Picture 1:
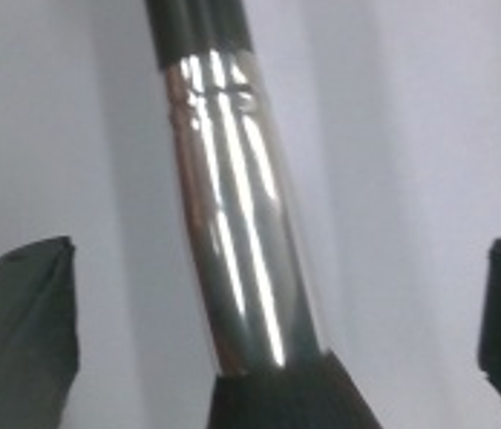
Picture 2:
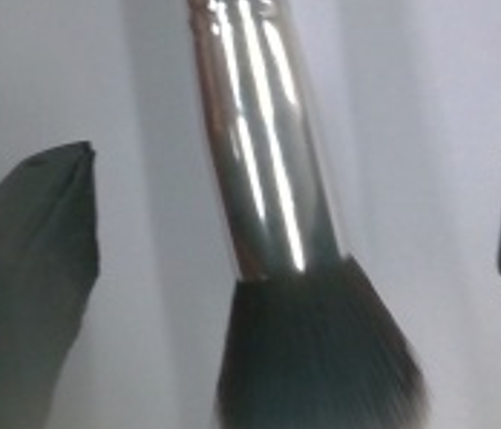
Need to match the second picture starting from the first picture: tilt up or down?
down
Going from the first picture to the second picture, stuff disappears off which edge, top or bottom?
top
